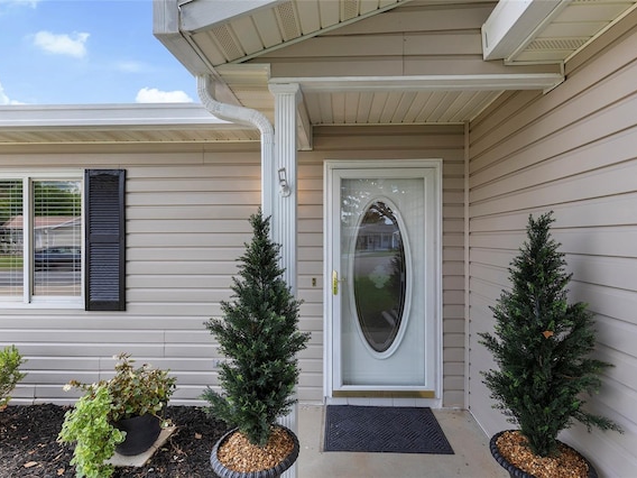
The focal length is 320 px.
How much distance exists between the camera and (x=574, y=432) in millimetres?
1595

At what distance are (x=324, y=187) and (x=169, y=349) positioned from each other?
6.70ft

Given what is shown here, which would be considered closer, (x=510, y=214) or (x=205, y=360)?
(x=510, y=214)

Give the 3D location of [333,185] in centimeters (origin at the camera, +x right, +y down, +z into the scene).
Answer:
(14, -48, 291)

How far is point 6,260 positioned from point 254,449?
3097mm

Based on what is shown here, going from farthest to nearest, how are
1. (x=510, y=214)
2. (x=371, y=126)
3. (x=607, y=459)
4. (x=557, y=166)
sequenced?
(x=371, y=126), (x=510, y=214), (x=557, y=166), (x=607, y=459)

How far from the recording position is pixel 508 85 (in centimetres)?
179

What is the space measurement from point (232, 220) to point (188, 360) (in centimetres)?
134

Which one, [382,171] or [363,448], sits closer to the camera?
[363,448]

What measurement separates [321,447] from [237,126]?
8.26 ft

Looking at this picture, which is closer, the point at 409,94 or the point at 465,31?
the point at 465,31

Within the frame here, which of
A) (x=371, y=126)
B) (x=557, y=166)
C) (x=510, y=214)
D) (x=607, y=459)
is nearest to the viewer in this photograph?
(x=607, y=459)

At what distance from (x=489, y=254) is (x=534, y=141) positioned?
86 cm

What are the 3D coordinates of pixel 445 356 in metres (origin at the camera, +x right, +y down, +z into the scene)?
(1.13, 1.04, 2.84)

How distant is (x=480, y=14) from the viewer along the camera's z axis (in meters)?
1.74

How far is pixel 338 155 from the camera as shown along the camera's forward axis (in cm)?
288

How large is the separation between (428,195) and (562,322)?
164 cm

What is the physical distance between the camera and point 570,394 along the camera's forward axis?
137 cm

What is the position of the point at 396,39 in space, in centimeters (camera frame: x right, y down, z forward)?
(43, -109, 176)

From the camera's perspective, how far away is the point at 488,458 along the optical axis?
7.19ft

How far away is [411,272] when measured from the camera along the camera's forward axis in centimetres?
291

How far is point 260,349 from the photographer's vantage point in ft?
5.12

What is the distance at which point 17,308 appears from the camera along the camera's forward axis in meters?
3.09
